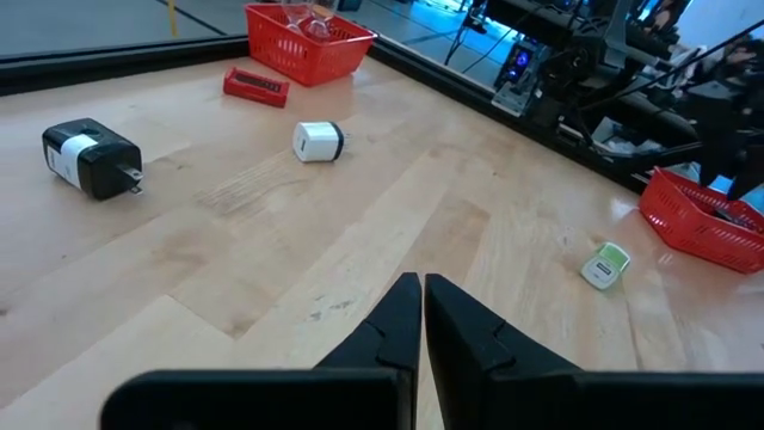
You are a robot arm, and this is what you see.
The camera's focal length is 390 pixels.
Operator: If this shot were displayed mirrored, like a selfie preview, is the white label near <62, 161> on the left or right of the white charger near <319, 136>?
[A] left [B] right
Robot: B
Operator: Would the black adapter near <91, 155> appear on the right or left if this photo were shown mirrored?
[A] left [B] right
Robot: B
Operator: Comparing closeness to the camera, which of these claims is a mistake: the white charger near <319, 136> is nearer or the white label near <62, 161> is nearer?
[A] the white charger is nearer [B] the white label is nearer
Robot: A
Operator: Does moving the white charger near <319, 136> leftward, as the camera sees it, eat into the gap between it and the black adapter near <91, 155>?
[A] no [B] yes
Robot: B
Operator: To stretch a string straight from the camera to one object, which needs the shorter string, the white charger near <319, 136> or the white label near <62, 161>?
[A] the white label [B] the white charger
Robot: A
